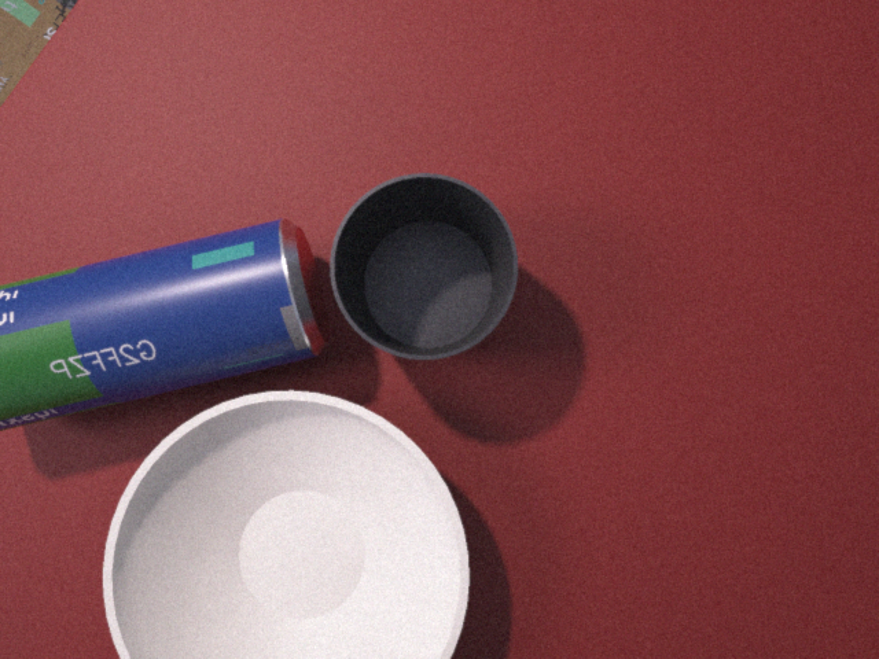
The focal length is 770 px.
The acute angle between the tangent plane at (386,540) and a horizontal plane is 30 degrees.
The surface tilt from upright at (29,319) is 74 degrees.
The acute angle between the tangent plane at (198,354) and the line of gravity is 47 degrees.
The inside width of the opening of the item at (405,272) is 61 millimeters.
